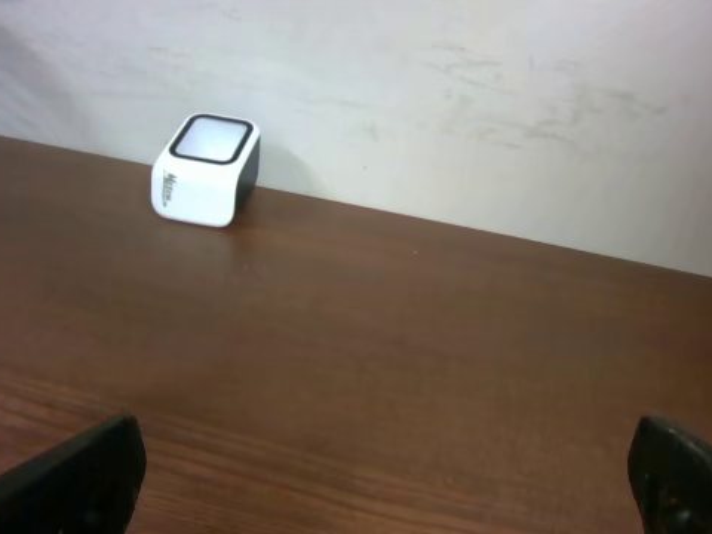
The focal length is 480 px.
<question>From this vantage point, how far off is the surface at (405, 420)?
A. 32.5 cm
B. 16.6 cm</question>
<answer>A</answer>
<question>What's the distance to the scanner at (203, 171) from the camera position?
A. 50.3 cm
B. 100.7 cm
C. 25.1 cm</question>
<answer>A</answer>
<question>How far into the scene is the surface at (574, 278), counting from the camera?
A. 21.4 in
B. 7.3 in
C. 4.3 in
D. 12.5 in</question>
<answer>A</answer>
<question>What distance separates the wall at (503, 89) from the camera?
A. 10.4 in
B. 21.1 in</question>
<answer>B</answer>
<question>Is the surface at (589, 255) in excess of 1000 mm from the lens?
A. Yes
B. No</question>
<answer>B</answer>
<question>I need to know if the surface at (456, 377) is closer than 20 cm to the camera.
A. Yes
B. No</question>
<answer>B</answer>
